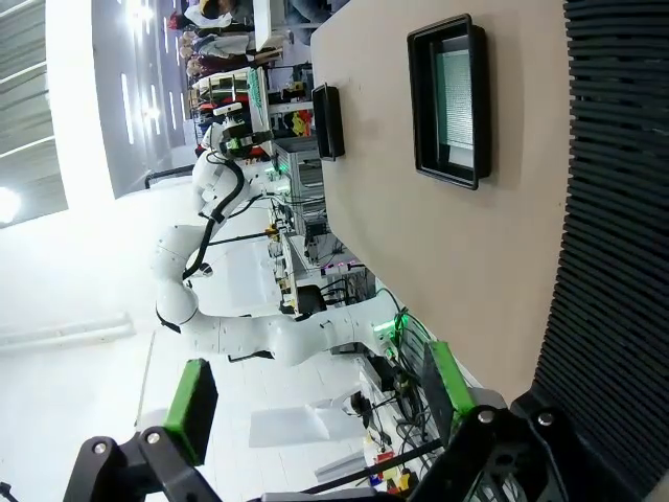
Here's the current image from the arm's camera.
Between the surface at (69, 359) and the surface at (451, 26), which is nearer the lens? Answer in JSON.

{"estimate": "surface at (451, 26)"}

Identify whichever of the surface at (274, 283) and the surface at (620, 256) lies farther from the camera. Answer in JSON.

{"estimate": "surface at (274, 283)"}

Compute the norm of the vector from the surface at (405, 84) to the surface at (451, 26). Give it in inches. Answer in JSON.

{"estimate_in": 7.3}

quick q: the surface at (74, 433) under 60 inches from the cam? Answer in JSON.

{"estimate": false}

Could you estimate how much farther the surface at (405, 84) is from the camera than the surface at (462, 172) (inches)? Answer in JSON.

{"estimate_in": 4.0}

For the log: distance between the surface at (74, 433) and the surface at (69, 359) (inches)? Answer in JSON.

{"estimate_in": 49.8}

